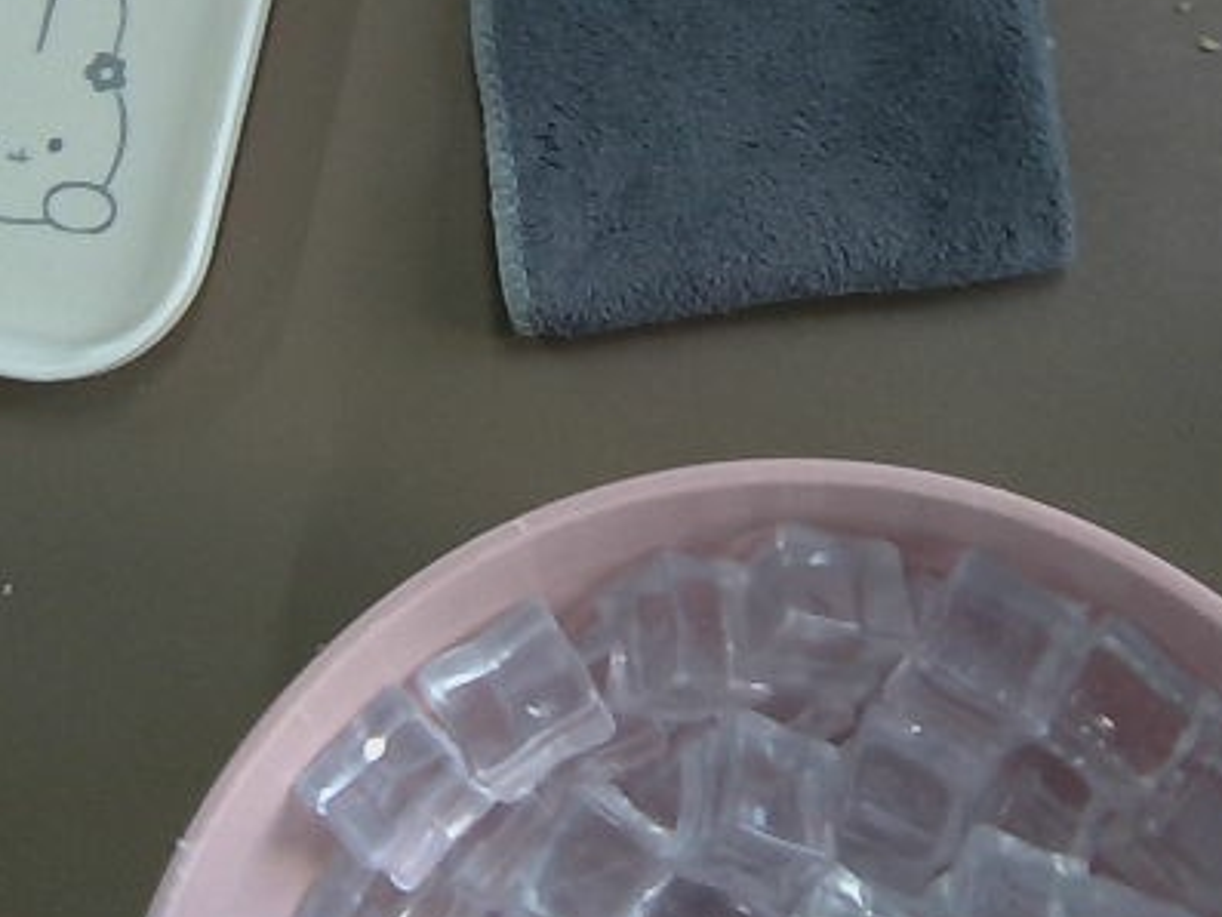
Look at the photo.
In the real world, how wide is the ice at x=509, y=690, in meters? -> Just about 0.024 meters.
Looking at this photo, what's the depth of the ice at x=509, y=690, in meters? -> 0.235 meters, roughly.
